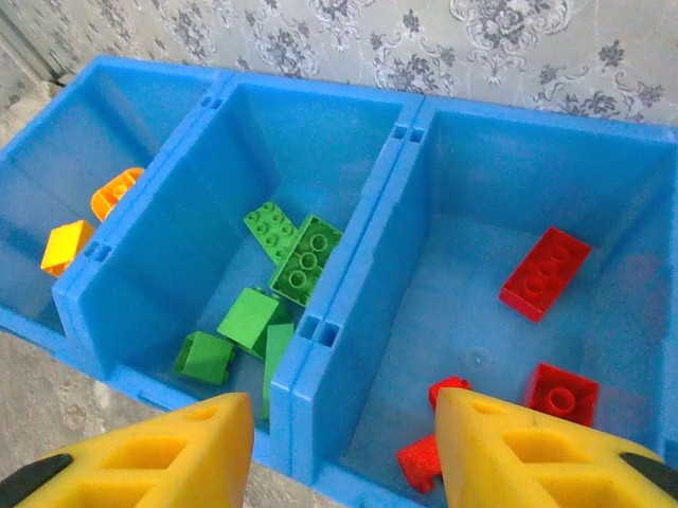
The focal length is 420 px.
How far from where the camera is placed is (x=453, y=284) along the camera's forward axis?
31.6 centimetres

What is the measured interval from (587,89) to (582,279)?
13.3 cm

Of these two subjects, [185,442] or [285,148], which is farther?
[285,148]

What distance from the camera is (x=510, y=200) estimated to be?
298 millimetres

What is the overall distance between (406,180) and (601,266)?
0.162 meters

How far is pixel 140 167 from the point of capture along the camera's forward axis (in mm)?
430

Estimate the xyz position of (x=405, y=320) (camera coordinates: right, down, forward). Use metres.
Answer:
(0.048, 0.049, 0.308)

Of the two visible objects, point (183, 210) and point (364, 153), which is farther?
point (364, 153)

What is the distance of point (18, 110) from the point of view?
56.0cm

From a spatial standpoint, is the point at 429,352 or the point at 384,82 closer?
the point at 429,352

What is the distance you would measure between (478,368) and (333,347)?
136 millimetres

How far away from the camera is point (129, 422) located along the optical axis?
1.012 feet

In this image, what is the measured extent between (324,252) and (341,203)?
6.9 cm

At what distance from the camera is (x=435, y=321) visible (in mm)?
304

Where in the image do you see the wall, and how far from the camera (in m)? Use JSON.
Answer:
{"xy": [350, 254], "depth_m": 0.217}

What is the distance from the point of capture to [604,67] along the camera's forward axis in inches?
8.76

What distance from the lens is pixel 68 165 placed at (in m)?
0.363

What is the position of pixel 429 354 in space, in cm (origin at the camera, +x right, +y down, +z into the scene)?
(6.3, 7.0, 29.2)
